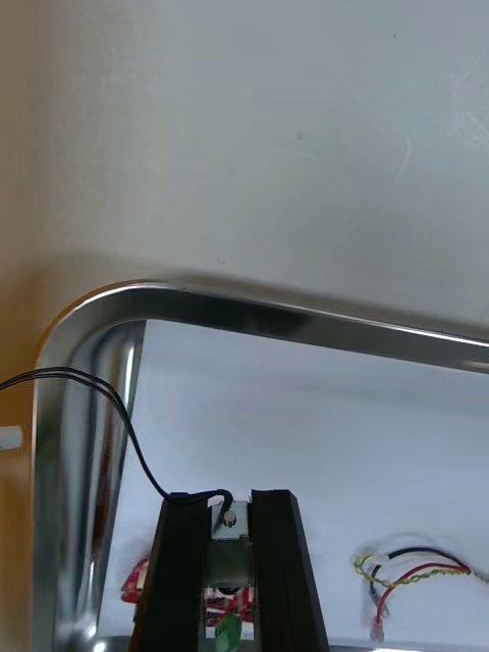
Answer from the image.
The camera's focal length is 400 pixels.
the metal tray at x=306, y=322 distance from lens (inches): 5
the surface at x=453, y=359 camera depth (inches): 5
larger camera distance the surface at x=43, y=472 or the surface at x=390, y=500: surface at x=390, y=500
